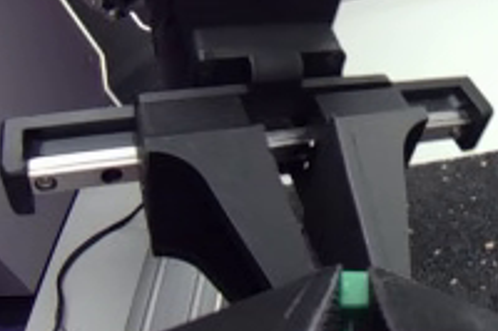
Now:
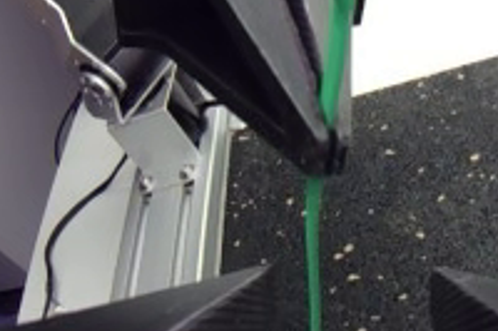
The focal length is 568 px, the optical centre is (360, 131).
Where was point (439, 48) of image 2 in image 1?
hidden
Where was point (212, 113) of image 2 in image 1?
hidden
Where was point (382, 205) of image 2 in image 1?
hidden
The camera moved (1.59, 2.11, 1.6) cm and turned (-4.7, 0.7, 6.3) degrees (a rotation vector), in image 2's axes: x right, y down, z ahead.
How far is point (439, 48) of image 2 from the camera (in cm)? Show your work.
Match in image 1: hidden, so can't triangulate
Depth ≈ 49.0 cm
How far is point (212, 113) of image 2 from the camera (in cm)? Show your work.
Match in image 1: hidden, so can't triangulate
Depth ≈ 47.4 cm
